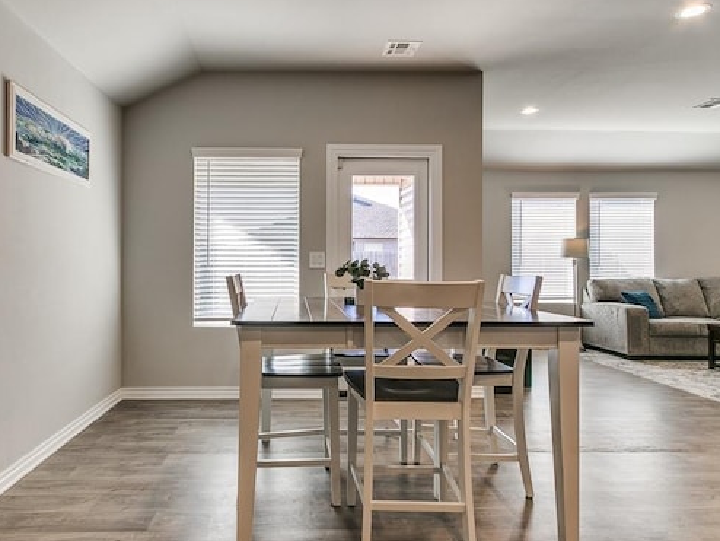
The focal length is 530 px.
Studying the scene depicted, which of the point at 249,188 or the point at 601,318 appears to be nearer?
the point at 249,188

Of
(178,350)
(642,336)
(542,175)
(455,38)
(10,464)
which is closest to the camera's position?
(10,464)

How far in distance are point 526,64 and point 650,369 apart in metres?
3.55

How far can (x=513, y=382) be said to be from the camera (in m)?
2.63

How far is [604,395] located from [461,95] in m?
2.74

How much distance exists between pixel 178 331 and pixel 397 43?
2.71 meters

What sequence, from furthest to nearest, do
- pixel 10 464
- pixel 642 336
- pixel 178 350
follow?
pixel 642 336 > pixel 178 350 > pixel 10 464

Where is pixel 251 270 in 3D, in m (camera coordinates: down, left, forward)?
(0.00, 0.88, 4.21)

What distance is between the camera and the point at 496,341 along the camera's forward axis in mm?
2126

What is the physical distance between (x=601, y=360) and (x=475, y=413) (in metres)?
2.92

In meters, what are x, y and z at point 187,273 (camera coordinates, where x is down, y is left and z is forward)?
(0.02, 1.38, 4.11)

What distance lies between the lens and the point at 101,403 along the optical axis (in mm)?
3667

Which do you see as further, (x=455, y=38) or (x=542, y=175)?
(x=542, y=175)

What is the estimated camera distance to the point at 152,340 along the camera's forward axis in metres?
4.10

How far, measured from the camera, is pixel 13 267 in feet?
8.17

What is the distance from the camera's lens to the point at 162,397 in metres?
4.10

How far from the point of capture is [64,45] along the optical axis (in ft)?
9.41

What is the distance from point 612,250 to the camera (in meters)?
7.68

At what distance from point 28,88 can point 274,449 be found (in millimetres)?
2380

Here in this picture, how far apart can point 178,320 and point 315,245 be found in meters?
1.24

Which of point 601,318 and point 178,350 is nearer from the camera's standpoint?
point 178,350

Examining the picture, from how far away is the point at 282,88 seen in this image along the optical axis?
4.11 meters

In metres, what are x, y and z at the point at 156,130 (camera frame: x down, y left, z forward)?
(-1.12, 1.62, 4.04)
